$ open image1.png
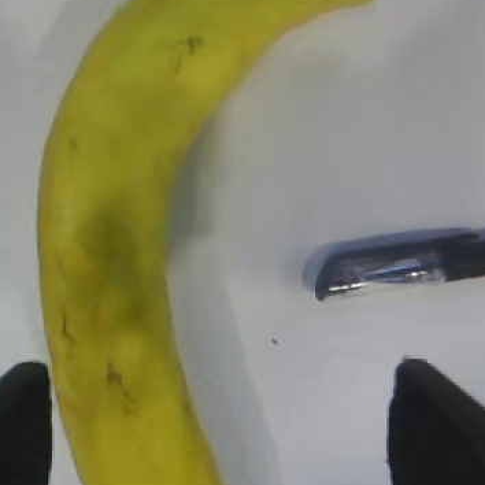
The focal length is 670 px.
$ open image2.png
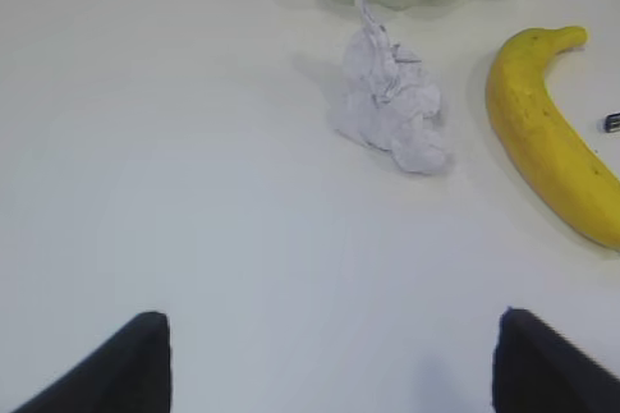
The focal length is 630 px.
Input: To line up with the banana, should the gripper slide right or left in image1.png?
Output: left
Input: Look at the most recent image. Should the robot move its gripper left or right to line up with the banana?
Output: right
